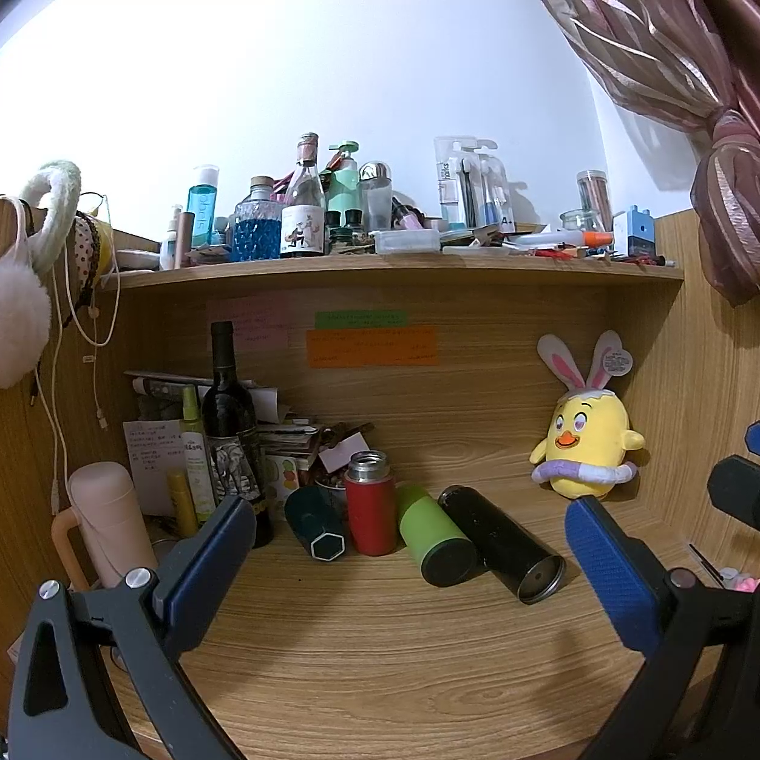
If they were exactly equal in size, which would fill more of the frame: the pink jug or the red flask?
The pink jug.

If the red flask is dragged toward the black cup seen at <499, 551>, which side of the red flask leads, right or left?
Right.

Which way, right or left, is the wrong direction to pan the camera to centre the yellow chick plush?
Left.

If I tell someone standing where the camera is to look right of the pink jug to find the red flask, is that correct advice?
Yes.

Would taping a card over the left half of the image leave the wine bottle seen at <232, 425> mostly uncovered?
No.

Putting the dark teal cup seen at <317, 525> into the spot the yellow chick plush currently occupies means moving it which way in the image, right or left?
Right.

